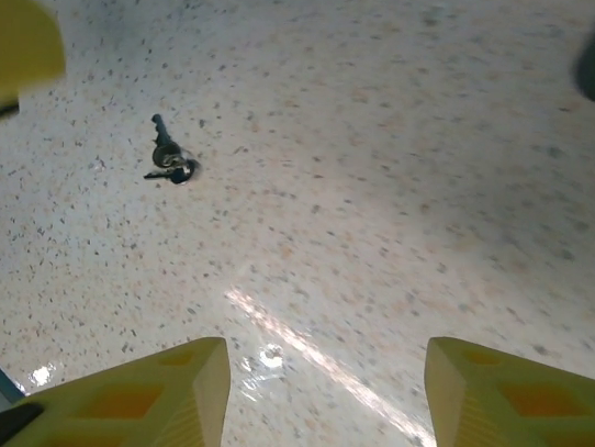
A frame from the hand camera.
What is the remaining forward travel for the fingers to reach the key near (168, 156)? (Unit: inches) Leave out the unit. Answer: 5.2
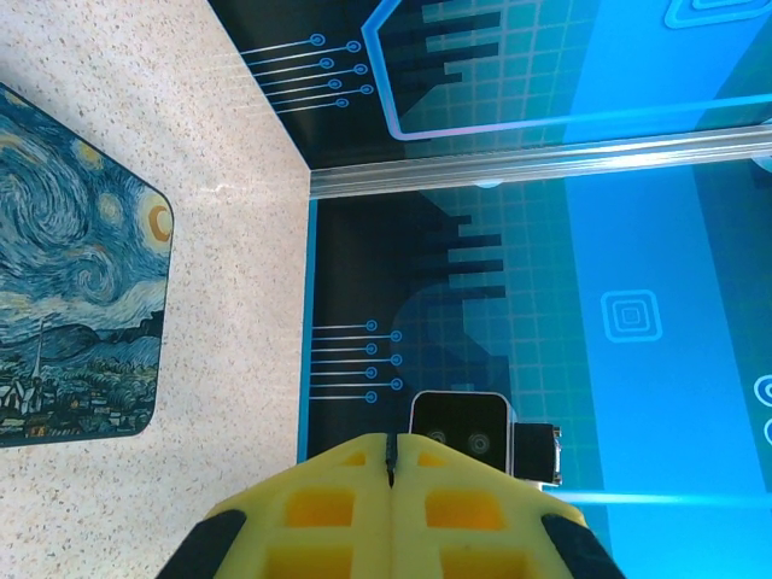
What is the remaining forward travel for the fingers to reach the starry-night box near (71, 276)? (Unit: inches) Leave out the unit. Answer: 4.2
